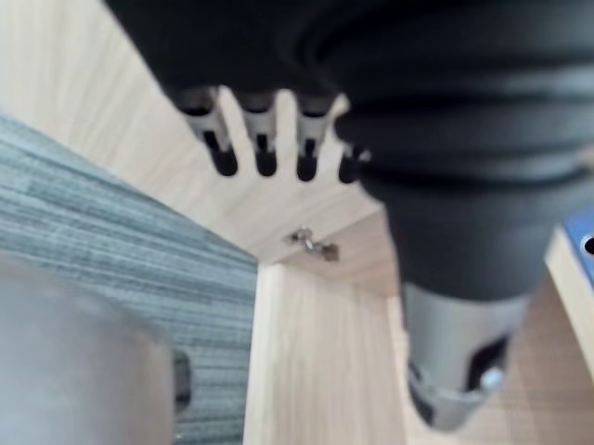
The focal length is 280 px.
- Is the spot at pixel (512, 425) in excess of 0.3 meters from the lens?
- Yes.
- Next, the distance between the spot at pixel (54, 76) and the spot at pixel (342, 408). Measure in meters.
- 0.620 meters.
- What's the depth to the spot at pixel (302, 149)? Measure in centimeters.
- 13.5 centimeters.
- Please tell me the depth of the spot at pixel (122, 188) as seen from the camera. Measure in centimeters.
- 45.5 centimeters.
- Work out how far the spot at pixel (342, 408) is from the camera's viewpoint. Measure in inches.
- 20.0 inches.
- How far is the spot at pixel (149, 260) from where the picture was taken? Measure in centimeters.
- 44.4 centimeters.
